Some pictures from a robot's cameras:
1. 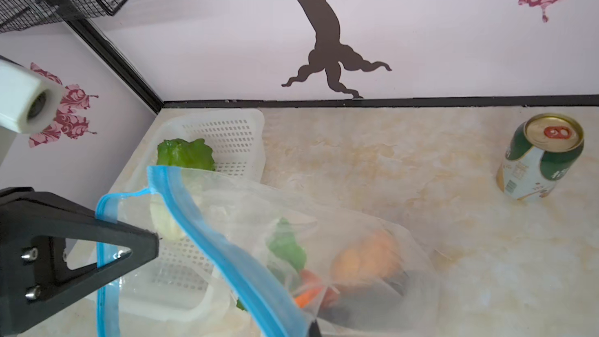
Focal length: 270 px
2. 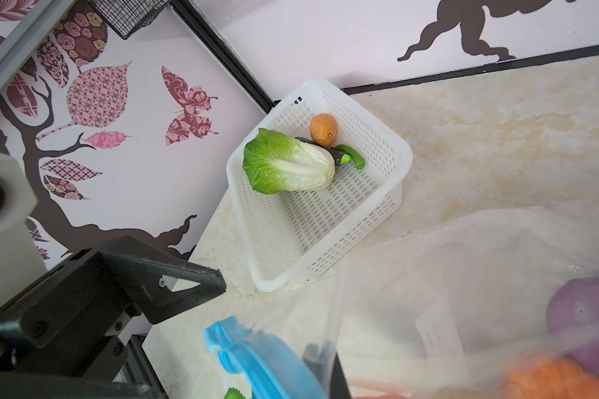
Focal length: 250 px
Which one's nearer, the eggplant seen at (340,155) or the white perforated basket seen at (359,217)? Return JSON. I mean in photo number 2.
{"answer": "white perforated basket"}
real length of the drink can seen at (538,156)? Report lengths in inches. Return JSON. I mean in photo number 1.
{"answer_in": 4.5}
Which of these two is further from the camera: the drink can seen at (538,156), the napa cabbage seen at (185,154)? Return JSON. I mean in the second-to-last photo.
{"answer": "napa cabbage"}
